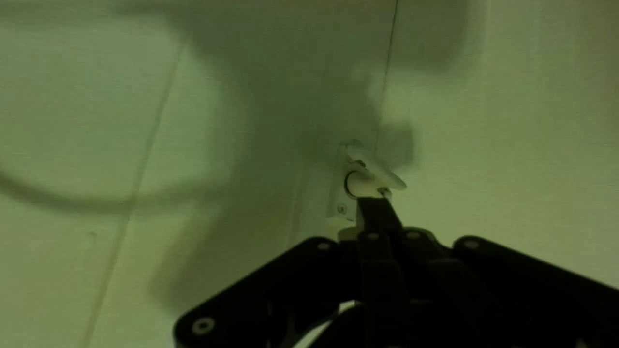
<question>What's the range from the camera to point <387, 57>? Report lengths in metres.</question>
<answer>0.251 m</answer>
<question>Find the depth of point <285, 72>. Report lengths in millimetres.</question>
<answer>213 mm</answer>
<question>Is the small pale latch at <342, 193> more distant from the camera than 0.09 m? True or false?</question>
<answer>true</answer>
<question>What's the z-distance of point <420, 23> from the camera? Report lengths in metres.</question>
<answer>0.270 m</answer>
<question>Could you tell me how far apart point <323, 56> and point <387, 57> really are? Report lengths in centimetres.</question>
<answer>5.2 cm</answer>
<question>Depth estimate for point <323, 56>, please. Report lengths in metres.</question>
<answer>0.226 m</answer>
